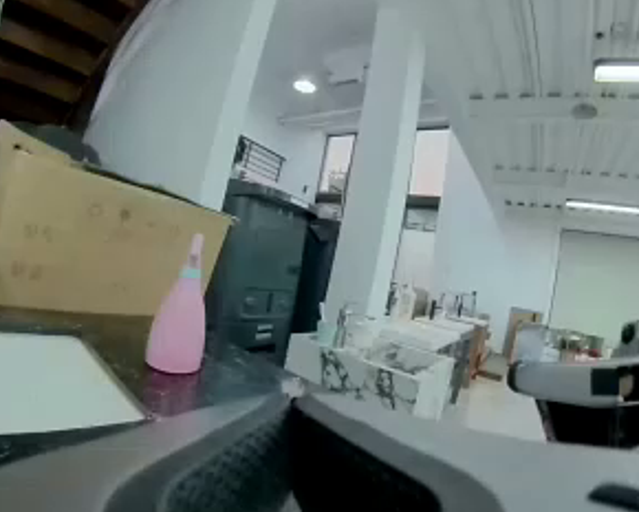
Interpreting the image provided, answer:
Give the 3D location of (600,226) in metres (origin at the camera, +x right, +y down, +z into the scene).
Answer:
(4.660, -0.432, 4.667)

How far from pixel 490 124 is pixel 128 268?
3827 mm

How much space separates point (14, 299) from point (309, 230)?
1.549 metres

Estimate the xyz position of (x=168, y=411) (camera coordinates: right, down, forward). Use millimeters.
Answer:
(-165, 176, 332)

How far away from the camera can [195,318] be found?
0.459 m

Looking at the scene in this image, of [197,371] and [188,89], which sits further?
[188,89]

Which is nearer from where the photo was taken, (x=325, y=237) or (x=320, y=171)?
(x=325, y=237)

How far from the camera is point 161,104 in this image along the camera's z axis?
1302mm

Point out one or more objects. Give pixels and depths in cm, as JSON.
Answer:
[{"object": "spray bottle", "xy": [177, 318], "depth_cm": 44.4}]

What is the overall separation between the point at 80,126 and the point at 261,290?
6.539ft

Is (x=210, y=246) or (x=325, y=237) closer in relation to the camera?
(x=210, y=246)

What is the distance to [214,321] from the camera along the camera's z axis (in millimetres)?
1284

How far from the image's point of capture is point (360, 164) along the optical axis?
170.4 centimetres

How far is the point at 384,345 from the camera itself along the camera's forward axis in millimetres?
1388

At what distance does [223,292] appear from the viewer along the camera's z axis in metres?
1.287

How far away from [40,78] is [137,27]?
2.484 feet

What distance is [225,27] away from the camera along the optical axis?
110.1 centimetres

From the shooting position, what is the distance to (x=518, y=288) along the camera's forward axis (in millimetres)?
5319
